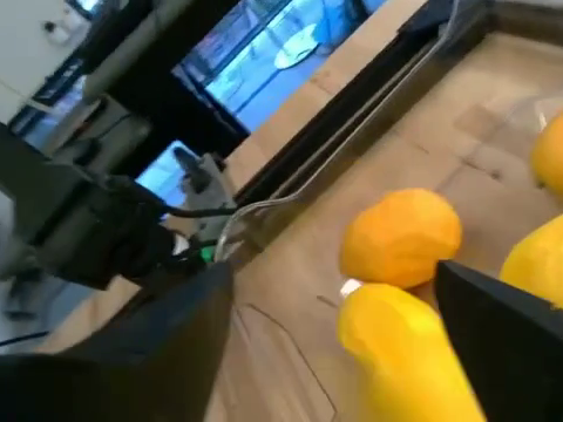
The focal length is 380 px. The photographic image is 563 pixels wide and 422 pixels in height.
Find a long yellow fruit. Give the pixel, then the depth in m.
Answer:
(404,351), 0.174 m

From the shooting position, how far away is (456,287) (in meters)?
0.09

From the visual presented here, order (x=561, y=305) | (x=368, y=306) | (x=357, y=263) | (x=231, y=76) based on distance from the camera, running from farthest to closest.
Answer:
1. (x=231, y=76)
2. (x=357, y=263)
3. (x=368, y=306)
4. (x=561, y=305)

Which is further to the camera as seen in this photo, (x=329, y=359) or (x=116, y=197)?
(x=116, y=197)

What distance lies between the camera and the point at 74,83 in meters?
2.42

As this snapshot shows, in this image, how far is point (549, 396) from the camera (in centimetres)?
6.2

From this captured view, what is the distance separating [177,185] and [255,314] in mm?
248

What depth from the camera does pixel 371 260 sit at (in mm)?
214

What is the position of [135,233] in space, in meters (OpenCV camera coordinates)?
(-0.118, 0.018, 0.315)

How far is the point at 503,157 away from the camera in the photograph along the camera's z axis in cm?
24.9

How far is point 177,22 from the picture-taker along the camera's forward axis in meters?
0.54

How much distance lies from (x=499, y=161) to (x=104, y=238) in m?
0.29

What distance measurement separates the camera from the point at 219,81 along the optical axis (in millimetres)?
2970

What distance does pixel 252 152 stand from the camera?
1.480 feet

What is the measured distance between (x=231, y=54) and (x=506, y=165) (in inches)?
119.98

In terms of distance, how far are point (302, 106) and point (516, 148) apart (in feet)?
0.81

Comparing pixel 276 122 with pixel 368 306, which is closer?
pixel 368 306

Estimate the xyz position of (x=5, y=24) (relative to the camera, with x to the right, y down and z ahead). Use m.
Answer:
(-1.554, -1.055, 2.228)
